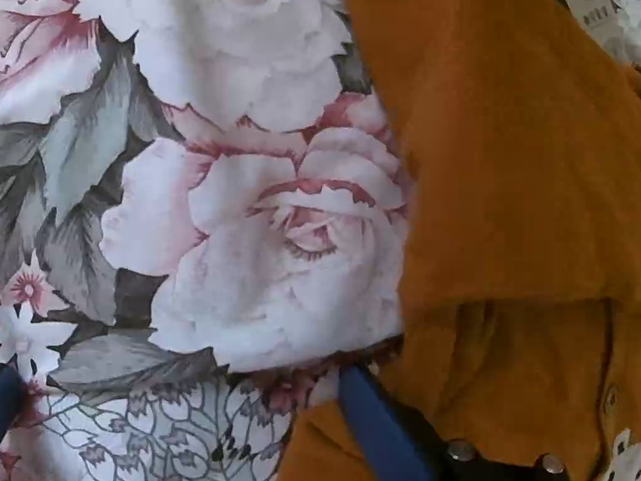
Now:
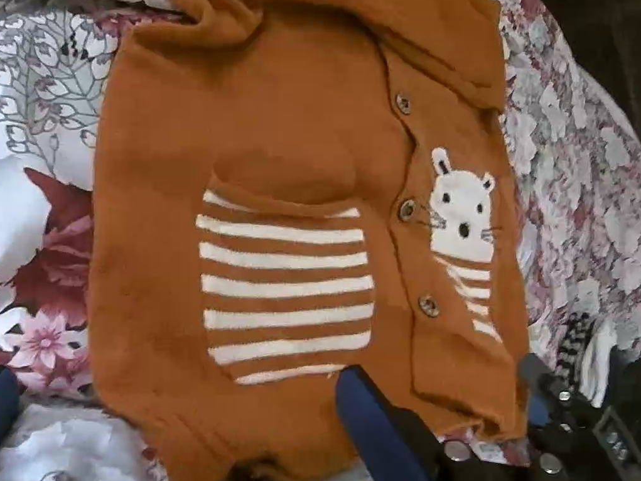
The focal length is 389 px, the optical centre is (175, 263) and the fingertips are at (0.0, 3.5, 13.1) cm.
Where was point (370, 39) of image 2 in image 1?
[607, 314]
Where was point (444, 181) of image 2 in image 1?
[615, 462]
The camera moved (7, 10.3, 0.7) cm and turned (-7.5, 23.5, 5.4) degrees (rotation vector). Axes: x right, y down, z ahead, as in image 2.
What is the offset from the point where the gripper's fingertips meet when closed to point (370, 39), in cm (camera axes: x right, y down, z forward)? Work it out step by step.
In image 1: (607, 314)
Lens distortion: too large to triangulate
Depth ≈ 17.5 cm
Right of the camera ≈ 11.2 cm
Down from the camera ≈ -12.9 cm
From the fingertips = (right, down, depth) − fingertips = (11.2, -12.9, 17.5) − (0.0, 3.5, 13.1) = (11.2, -16.4, 4.4) cm
Between the fingers? no
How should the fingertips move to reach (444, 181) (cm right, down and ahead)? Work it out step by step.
In image 1: (615, 462)
Lens distortion: too large to triangulate
Depth ≈ 19.3 cm
Right of the camera ≈ 16.5 cm
Down from the camera ≈ -5.0 cm
From the fingertips = (right, down, depth) − fingertips = (16.5, -5.0, 19.3) − (0.0, 3.5, 13.1) = (16.5, -8.5, 6.2) cm
Between the fingers? no
